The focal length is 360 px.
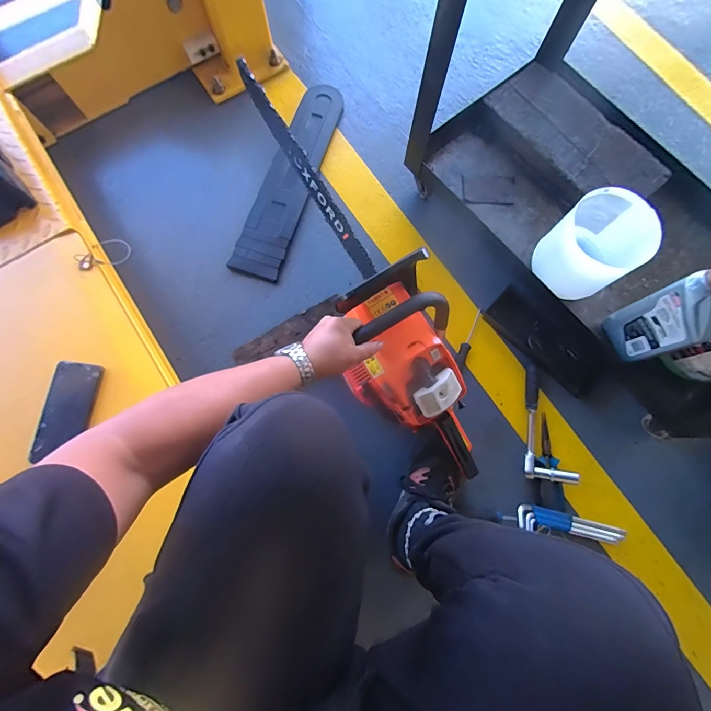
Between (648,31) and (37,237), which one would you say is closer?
(37,237)

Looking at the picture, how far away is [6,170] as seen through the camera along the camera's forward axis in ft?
2.141

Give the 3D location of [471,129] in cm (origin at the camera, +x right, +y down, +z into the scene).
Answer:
(27.3, -53.2, 85.0)

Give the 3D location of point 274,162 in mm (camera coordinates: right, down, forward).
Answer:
(-205, -490, 914)

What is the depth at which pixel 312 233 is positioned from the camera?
86.4 cm

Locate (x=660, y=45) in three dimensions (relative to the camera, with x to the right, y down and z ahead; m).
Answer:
(0.822, -0.837, 0.972)

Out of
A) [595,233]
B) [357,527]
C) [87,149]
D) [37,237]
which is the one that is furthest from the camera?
[87,149]

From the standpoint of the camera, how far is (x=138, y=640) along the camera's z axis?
11.12 inches

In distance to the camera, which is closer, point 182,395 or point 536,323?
point 182,395

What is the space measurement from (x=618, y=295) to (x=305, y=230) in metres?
0.716

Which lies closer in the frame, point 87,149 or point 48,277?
point 48,277

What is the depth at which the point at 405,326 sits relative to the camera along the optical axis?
611mm

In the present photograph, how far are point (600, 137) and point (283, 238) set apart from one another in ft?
2.471

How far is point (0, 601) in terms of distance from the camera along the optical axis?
0.681ft

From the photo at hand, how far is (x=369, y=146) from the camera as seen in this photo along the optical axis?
933 millimetres

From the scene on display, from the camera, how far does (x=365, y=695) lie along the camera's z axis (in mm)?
345

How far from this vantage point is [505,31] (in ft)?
3.282

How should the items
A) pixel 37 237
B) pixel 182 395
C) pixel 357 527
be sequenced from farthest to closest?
1. pixel 37 237
2. pixel 182 395
3. pixel 357 527

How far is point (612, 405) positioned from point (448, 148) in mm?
697

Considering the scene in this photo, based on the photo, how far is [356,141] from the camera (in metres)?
0.934

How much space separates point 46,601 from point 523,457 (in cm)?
76.1

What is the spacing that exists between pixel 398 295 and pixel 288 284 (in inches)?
13.12

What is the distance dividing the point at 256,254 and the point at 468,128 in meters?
0.581
